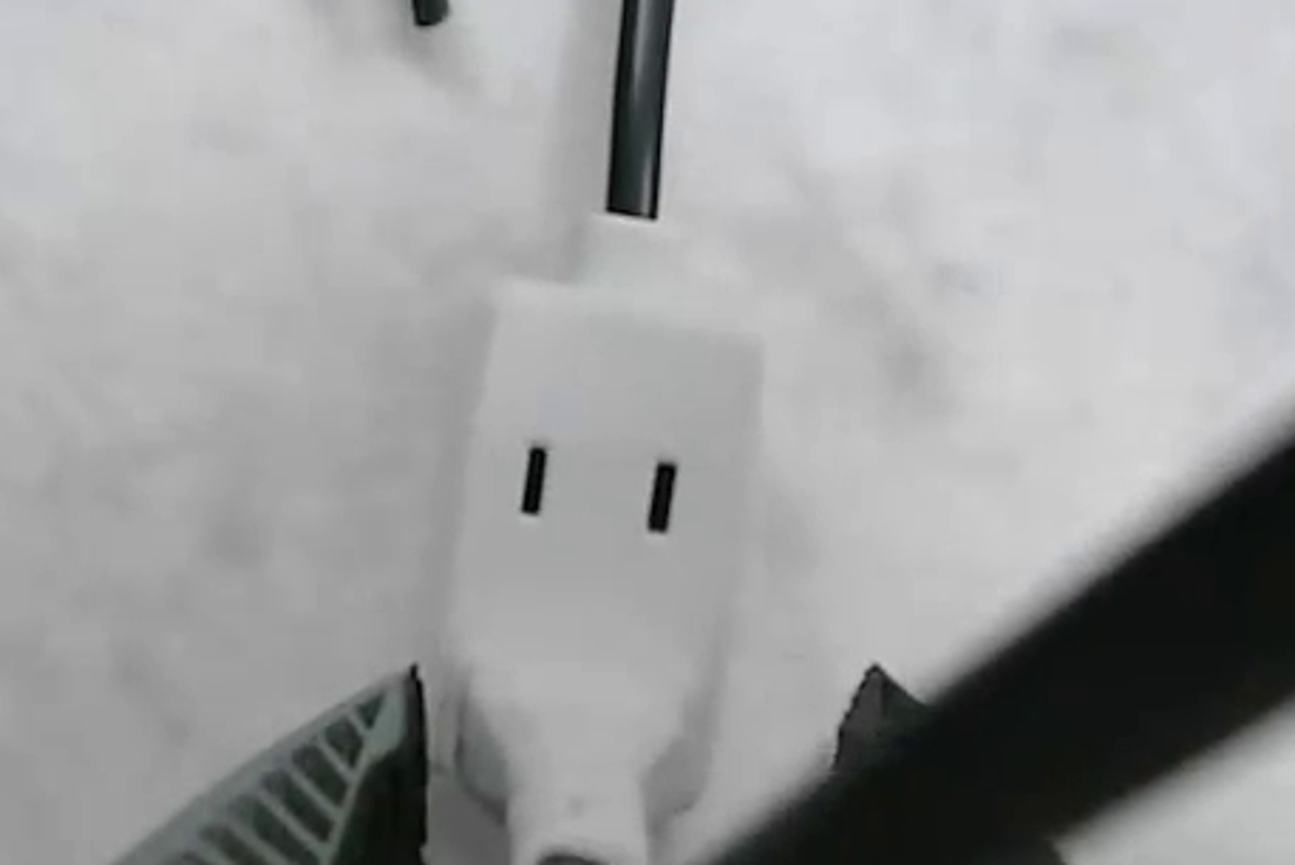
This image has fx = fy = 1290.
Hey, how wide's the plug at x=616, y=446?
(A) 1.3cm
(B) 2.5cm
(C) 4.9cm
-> B
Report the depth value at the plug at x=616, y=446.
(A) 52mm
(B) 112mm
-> B
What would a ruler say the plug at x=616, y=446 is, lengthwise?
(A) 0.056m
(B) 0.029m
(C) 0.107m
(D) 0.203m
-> A
